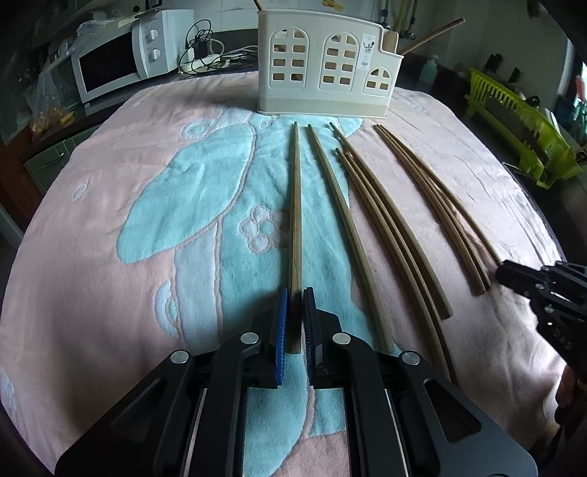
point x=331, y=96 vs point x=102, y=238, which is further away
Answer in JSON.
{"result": "point x=331, y=96"}
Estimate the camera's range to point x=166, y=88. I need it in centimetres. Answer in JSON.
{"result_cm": 35.7}
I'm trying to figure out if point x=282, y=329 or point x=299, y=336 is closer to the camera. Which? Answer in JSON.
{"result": "point x=282, y=329"}
